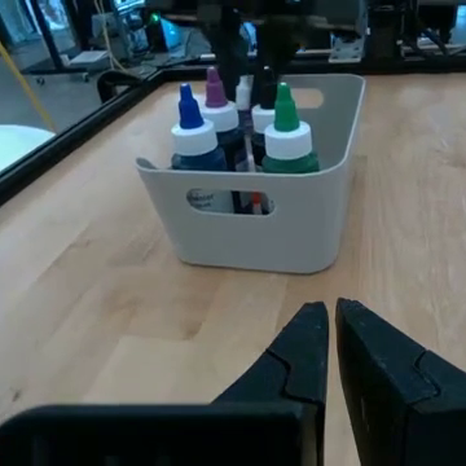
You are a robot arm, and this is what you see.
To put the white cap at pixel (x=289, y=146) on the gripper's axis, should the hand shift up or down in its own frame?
up
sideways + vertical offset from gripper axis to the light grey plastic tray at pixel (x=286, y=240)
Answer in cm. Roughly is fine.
1 to the left, then 4 down
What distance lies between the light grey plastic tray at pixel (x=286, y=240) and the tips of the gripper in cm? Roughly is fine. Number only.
16
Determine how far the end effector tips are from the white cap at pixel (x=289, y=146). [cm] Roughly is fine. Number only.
15
